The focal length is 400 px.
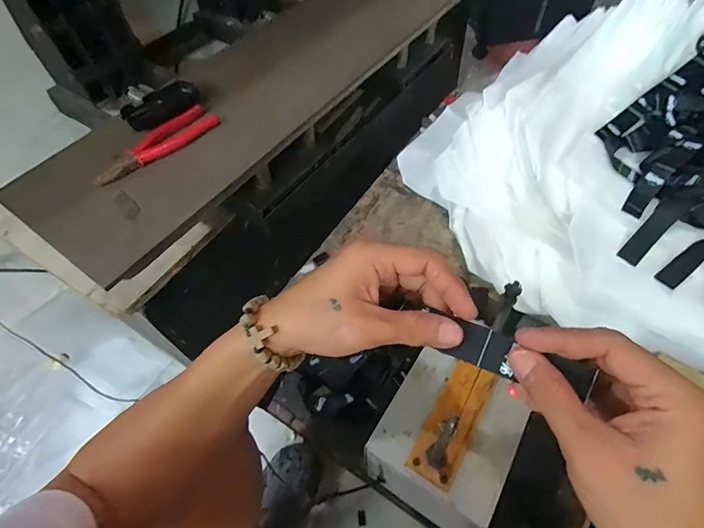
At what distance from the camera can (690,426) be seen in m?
0.181

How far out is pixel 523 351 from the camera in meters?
0.233

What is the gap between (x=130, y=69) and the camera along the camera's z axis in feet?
2.936

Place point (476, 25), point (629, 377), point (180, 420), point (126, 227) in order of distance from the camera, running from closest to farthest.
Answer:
point (629, 377) → point (180, 420) → point (126, 227) → point (476, 25)

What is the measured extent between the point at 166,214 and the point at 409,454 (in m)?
0.380

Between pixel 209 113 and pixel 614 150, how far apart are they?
565 millimetres

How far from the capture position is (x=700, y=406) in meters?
0.182

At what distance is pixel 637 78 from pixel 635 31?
95 millimetres

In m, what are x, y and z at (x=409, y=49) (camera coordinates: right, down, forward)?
(0.115, -0.423, 0.779)

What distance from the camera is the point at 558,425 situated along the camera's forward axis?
20.8cm

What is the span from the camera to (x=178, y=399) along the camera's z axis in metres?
0.298

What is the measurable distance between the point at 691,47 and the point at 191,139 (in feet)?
2.438

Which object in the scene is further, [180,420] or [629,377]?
[180,420]

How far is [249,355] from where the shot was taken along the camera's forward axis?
266 millimetres

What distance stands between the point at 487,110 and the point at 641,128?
0.692 feet

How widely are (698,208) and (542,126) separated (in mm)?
220

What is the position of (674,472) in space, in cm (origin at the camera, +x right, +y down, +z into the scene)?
(14.6, 9.4, 17.7)

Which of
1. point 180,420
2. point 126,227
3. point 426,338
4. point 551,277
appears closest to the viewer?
point 426,338

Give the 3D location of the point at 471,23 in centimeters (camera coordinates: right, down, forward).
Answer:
(38.9, -77.8, 128.2)

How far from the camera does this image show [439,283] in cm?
25.9

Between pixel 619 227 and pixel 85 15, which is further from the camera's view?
pixel 85 15

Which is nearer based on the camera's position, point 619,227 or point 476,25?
point 619,227

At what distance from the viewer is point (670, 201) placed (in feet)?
1.598
